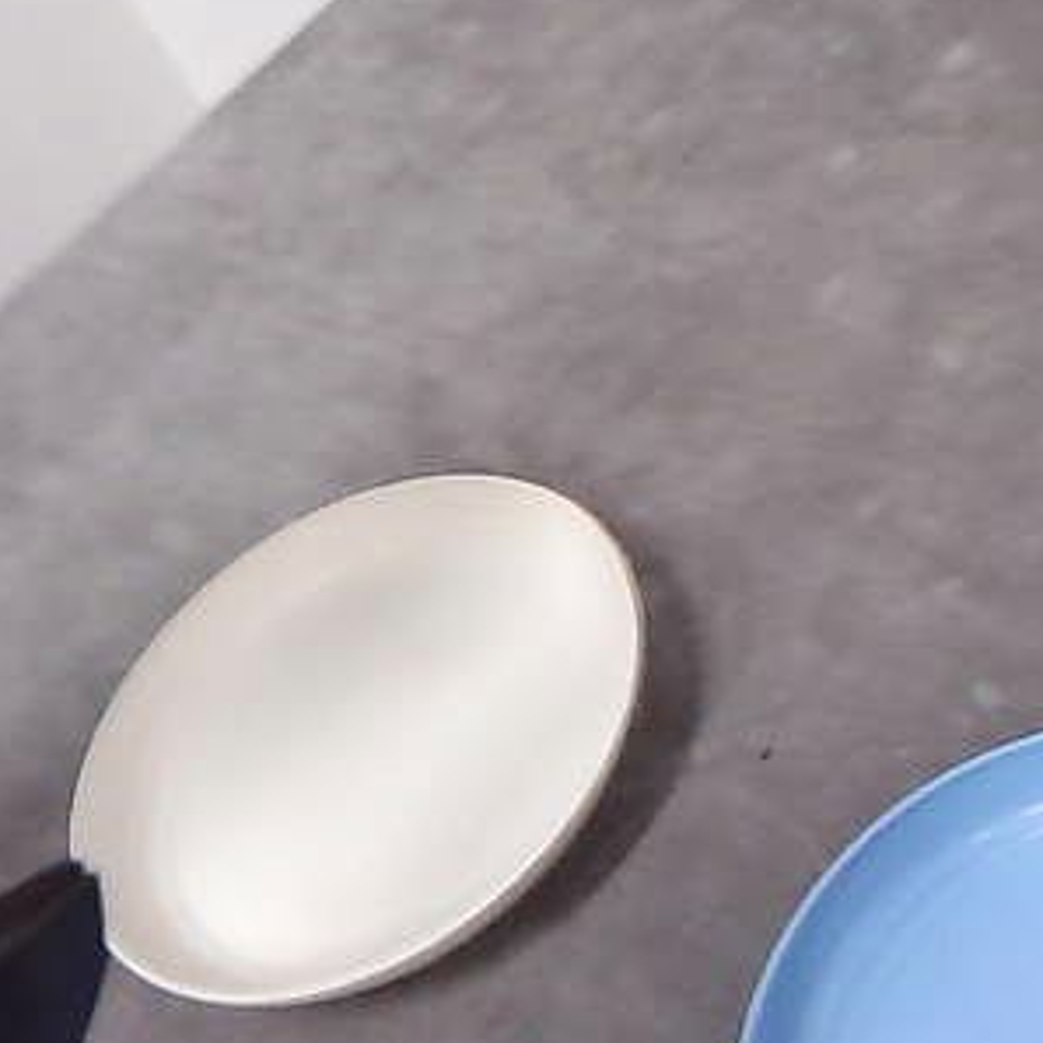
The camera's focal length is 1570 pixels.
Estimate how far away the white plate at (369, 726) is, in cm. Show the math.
True span: about 19.9 cm
Edges: (132, 971), (590, 513)
Span in the image = sqrt((590 - 132)^2 + (971 - 513)^2) = 648 px
Distance = focal length * true span / span in the image = 1570 * 19.9 / 648 = 48.2 cm
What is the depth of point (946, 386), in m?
0.541
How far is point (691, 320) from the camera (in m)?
0.611
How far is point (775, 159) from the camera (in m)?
0.658
